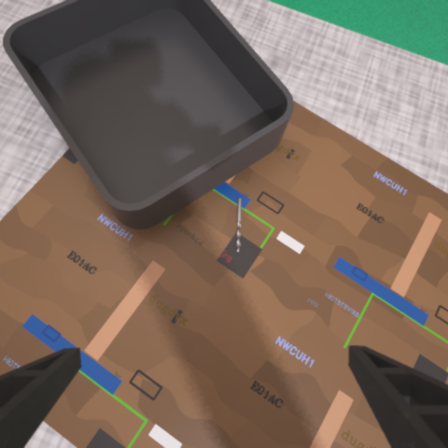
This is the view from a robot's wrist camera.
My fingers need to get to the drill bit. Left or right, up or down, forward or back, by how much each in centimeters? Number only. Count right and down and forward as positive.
(0.8, -0.3, 26.5)

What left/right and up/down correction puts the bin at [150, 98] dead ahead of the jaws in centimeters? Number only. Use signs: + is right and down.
(-8.9, -13.5)

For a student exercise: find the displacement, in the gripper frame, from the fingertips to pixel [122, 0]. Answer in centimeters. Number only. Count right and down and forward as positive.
(-12.0, -24.2, 33.0)

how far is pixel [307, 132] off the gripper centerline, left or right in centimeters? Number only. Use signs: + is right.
8.6

